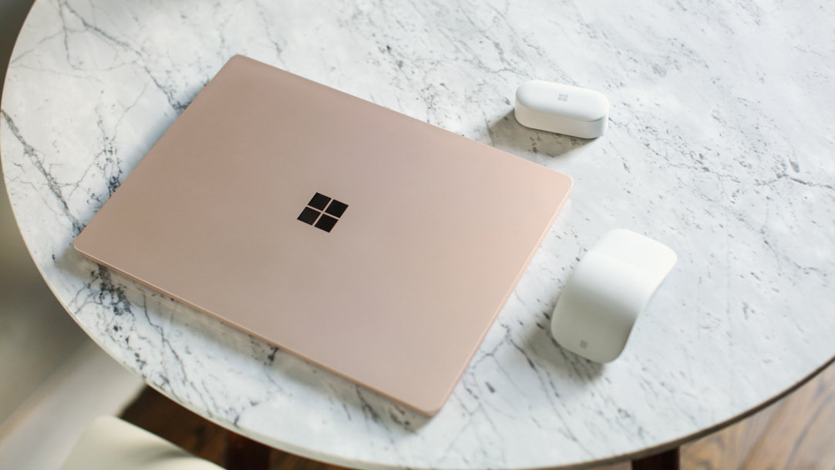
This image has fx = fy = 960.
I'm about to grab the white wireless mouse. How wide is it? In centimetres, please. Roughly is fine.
5
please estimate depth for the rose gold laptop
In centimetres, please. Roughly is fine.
73
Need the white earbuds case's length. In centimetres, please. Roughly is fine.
8
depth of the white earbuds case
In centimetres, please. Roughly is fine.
79
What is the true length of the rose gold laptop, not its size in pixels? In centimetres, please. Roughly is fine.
31
